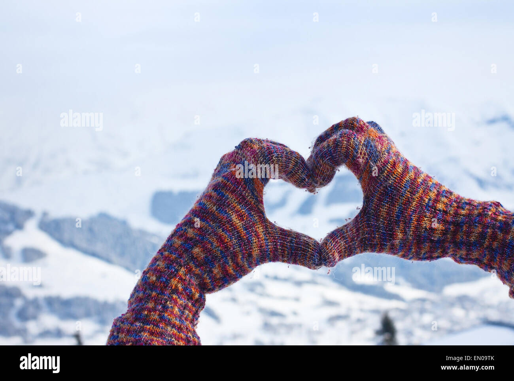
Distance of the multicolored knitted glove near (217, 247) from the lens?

Around 59.1 centimetres.

